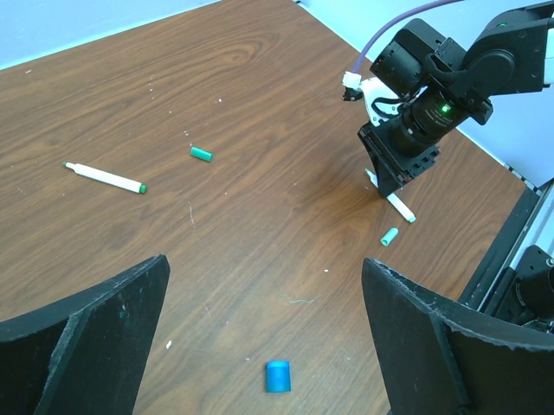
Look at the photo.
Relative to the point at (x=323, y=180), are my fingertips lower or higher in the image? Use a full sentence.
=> In the image, the fingertips appear lower than the point at (x=323, y=180).
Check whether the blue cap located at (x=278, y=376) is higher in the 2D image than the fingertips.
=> No.
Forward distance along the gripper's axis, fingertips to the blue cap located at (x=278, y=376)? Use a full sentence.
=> The forward distance from the fingertips along the gripper's axis to the blue cap located at (x=278, y=376) is 3 centimetres.
